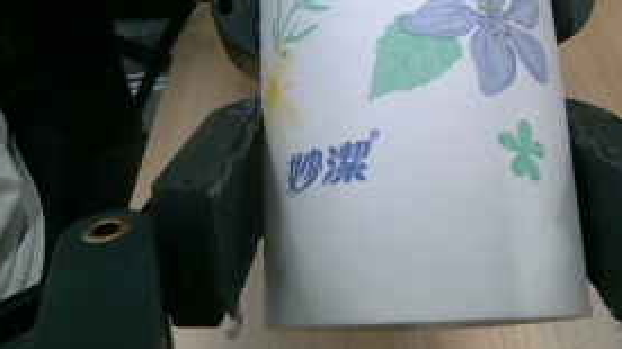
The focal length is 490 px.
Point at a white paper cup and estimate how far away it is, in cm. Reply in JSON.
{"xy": [422, 221], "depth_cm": 6.6}
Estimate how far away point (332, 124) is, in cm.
7.3
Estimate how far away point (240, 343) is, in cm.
21.2
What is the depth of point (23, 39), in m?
0.362
